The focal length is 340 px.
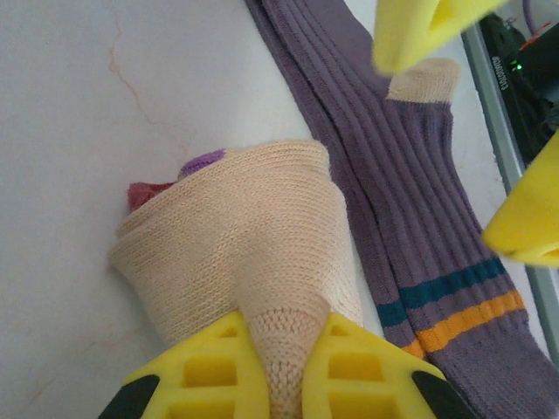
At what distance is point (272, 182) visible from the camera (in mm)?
94

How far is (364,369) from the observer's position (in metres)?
0.067

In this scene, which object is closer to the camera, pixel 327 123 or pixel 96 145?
pixel 96 145

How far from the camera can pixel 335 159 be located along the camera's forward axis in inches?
6.89

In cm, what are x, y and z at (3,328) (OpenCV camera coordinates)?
(-7.6, 3.3, 9.3)

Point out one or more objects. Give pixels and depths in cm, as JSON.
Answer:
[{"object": "rolled cream sock", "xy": [236, 244], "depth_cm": 8.8}, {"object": "purple ribbed sock", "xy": [419, 201], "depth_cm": 18.2}]

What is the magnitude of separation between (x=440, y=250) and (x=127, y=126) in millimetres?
157

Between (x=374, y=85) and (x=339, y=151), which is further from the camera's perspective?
(x=374, y=85)

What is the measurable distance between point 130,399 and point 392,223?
140mm

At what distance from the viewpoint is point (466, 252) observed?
0.185 metres

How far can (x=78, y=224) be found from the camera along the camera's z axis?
112 mm

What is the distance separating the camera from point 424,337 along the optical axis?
0.497ft

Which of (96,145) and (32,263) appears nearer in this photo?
(32,263)

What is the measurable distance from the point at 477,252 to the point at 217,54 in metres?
0.174

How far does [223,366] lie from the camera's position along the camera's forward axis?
7.0 centimetres

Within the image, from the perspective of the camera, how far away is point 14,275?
0.325ft

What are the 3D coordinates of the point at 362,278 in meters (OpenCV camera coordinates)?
(0.038, 0.032, 0.157)

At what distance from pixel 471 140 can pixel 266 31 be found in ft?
0.567
